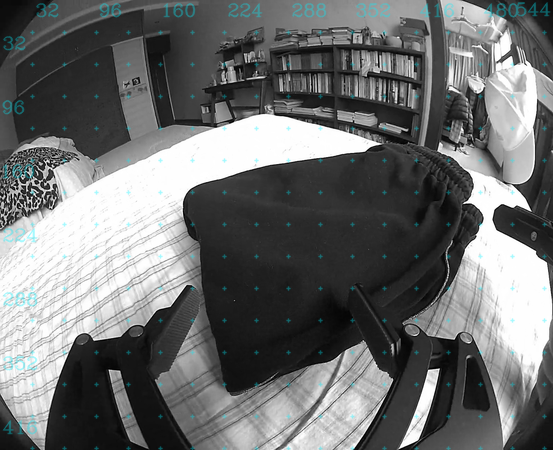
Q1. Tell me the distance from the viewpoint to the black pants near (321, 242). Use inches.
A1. 5.9

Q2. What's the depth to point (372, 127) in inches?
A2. 62.1

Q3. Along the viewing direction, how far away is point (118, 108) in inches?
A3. 81.0

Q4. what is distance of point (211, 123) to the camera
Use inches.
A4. 118.6

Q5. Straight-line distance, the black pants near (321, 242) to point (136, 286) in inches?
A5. 7.7

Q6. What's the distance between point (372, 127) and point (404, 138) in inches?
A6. 12.2

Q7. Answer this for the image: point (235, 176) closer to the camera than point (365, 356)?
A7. No.

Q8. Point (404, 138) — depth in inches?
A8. 55.5

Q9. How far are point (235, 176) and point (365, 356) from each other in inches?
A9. 8.1

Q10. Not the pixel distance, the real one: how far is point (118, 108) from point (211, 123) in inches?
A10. 60.4

